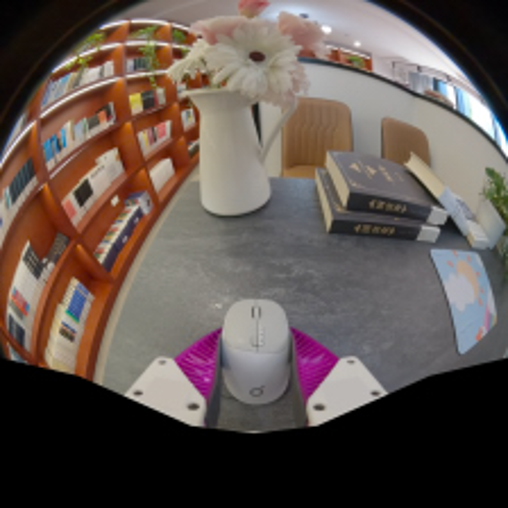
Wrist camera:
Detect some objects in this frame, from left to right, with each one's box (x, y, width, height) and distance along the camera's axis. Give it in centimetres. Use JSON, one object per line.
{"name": "white pitcher vase", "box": [184, 88, 113, 127], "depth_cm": 28.5}
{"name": "brown leather chair", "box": [281, 98, 73, 81], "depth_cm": 90.5}
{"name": "thick black book", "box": [315, 168, 125, 75], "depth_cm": 26.1}
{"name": "thick black book", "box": [324, 150, 125, 75], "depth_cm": 25.8}

